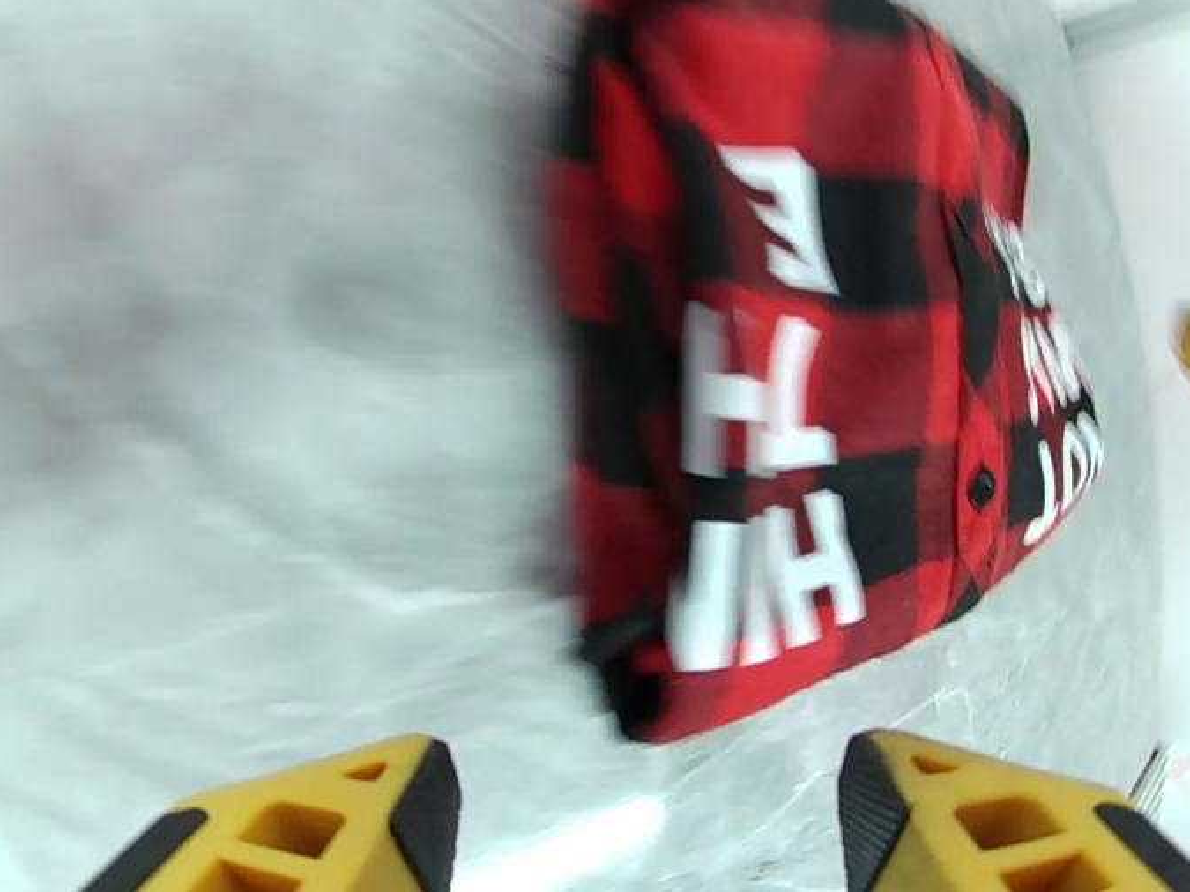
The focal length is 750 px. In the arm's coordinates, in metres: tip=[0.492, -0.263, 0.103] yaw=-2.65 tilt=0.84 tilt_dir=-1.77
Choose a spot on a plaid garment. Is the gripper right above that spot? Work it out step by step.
Plaid garment: at (836, 406)
Where the gripper would land: (434, 647)
Gap right in the picture ~ 0.086 m
Gap up in the picture ~ 0.059 m
Picture right, in the arm's axes = (cos(yaw), sin(yaw)) = (cos(-2.65), sin(-2.65)) = (-0.882, -0.472)
Picture up, in the arm's axes = (-sin(yaw), cos(yaw)) = (0.472, -0.882)
Move = gap right * picture right + gap up * picture up = 0.086 * (-0.882, -0.472) + 0.059 * (0.472, -0.882) = (-0.048, -0.093) m
Goal = tip + move = (0.492, -0.263) + (-0.048, -0.093) = (0.444, -0.356) m
Distance to move = sqrt((-0.048)**2 + (-0.093)**2) = 0.105 m
Lined up (within 0.02 m)? 0.105 >= 0.02, so no
